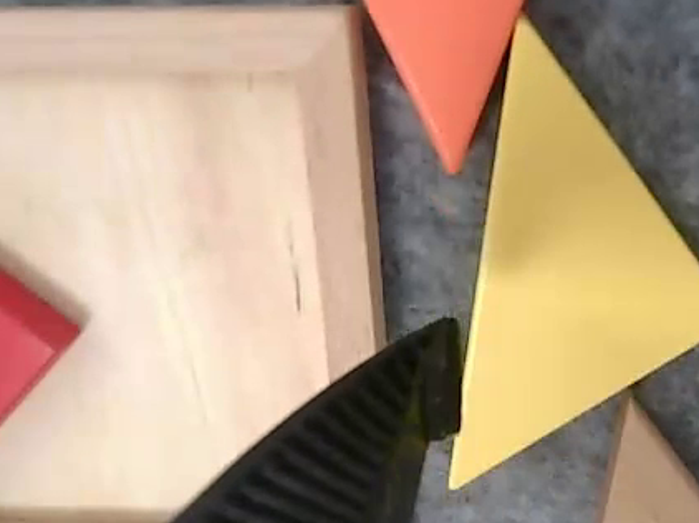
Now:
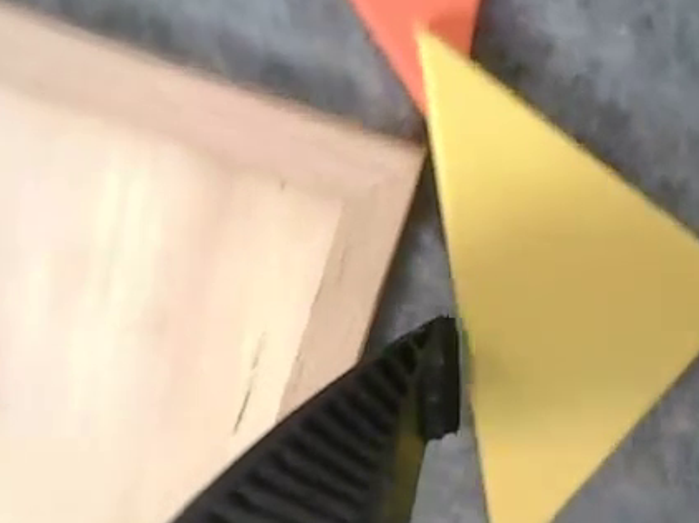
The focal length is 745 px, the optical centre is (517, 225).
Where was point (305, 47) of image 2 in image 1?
out of view
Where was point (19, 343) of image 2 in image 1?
[103, 290]
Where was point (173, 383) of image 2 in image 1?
[232, 287]
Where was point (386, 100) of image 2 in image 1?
out of view
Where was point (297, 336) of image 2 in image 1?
[314, 217]
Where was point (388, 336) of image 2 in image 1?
[391, 193]
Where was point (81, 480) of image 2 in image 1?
[196, 389]
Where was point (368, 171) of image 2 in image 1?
[306, 42]
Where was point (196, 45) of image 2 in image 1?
out of view
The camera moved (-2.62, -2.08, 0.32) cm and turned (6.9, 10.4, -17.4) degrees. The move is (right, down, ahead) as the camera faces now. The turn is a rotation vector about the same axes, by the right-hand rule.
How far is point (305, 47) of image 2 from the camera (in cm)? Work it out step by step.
Same point in image 1: out of view, so can't triangulate
Depth ≈ 12.5 cm
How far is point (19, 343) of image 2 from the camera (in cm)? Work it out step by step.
Same point in image 1: (103, 290)
Lens distortion: small
With the camera's turn undone = (103, 290) rotated by (-6.9, -10.4, 17.4) degrees = (-114, 227)
Disparity in x = -114 - 19 = -133 px
Pixels from centre = -114 - 517 = -631 px
Depth = (focal length × move right - pixels from centre × move ahead) / disparity = (745 × (-2.62) - (-631) × 0.32) / (-133) = (-1951.9 - (-201.92)) / (-133) = -1749.98 / (-133) = 13.2 cm
